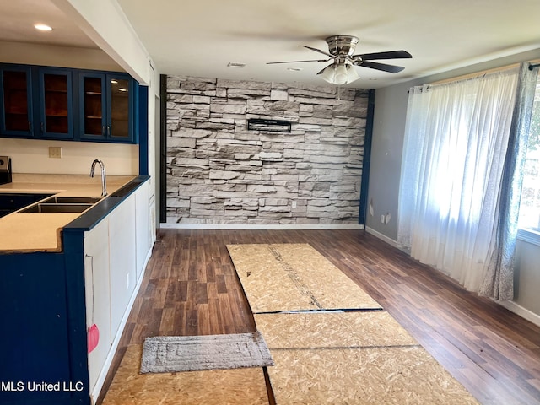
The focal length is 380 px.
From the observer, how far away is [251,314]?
129 inches

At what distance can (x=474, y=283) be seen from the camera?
12.6 ft

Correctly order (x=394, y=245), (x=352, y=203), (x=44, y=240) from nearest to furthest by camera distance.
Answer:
(x=44, y=240) → (x=394, y=245) → (x=352, y=203)

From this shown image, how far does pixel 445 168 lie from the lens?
4.42 m

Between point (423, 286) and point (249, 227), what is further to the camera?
point (249, 227)

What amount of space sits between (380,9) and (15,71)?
3686 mm

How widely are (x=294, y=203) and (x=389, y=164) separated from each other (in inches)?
66.1

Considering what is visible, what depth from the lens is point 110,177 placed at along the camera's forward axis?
454 centimetres

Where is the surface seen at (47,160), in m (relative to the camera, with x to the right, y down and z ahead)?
(-2.57, -0.48, 4.44)

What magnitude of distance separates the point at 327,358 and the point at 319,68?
137 inches

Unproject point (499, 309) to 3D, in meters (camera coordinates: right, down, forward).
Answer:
(2.14, 1.00, 3.59)

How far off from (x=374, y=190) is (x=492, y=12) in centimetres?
408

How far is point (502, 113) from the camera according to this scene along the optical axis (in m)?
3.60

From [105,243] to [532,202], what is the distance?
357 cm

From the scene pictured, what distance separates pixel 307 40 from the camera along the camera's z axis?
3.49m

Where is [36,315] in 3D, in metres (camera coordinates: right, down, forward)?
(-1.17, 0.57, 1.92)

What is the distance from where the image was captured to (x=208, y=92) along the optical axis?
5.98 m

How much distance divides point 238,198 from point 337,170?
1774 mm

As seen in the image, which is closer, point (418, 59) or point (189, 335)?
point (189, 335)

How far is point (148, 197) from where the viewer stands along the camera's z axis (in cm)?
460

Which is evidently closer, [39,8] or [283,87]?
[39,8]

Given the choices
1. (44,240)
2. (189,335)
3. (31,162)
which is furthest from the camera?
(31,162)

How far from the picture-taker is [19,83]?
4.06 meters
